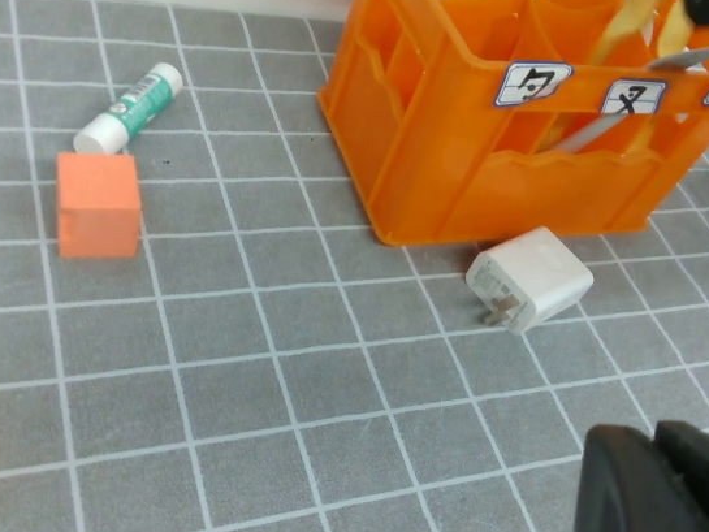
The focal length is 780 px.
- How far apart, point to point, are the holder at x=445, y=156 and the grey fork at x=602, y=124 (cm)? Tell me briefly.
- About 9.4 cm.
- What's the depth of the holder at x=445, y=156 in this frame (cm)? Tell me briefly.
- The holder at x=445, y=156 sits about 38.2 cm away.
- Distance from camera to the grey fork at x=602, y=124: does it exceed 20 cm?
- yes
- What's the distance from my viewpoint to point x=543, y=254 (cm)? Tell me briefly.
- Point x=543, y=254 sits about 43.0 cm away.
